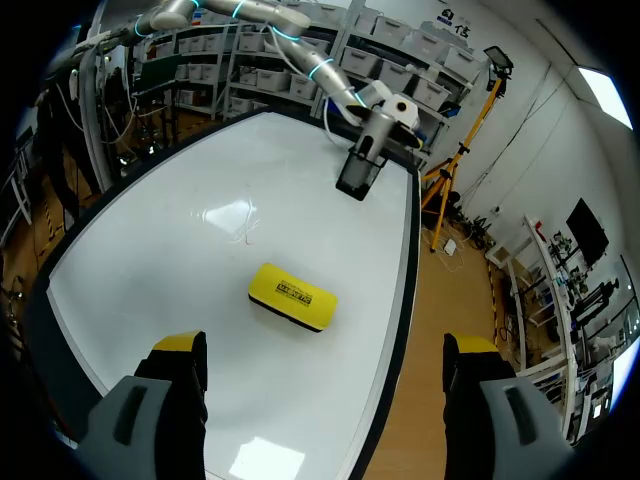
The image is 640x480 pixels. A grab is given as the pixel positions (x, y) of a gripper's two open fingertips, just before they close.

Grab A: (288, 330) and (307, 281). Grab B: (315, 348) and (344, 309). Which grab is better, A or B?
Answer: A

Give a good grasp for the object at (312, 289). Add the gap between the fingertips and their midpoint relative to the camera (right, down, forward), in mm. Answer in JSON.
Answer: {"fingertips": [[259, 319], [292, 271]], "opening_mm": 85, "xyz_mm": [-64, 65, 269]}

